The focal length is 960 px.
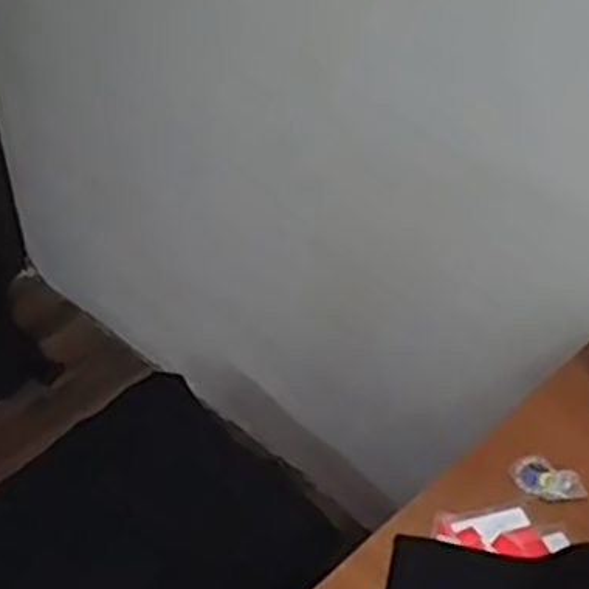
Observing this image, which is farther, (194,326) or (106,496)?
(194,326)

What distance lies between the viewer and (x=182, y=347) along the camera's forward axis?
218.5 cm

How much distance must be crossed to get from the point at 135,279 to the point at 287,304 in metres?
0.56

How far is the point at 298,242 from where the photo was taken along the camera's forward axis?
1758 millimetres

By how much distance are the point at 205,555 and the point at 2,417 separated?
1037mm

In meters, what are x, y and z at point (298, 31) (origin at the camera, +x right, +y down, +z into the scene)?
(0.002, -0.490, 1.887)

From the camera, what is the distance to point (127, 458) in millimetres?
1171

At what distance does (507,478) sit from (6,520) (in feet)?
1.97

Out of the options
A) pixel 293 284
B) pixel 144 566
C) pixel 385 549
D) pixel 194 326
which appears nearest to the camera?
pixel 385 549

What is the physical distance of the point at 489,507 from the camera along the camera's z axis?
915mm

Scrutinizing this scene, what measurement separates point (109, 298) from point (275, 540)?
47.22 inches

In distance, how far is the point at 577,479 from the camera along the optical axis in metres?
0.93

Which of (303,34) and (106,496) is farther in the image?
(303,34)

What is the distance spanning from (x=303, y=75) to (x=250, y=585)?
43.22 inches

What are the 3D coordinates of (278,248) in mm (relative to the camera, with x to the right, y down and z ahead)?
(-33, -83, 1813)

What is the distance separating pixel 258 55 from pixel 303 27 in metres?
0.10

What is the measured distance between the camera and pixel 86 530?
113.9cm

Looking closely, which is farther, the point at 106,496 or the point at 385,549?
the point at 106,496

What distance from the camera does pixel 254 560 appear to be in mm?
1112

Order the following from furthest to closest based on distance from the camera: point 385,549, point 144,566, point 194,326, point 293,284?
1. point 194,326
2. point 293,284
3. point 144,566
4. point 385,549

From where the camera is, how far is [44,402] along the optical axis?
2.03 meters

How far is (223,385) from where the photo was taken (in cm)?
199.3

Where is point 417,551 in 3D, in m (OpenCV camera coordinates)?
(0.113, 0.236, 0.883)
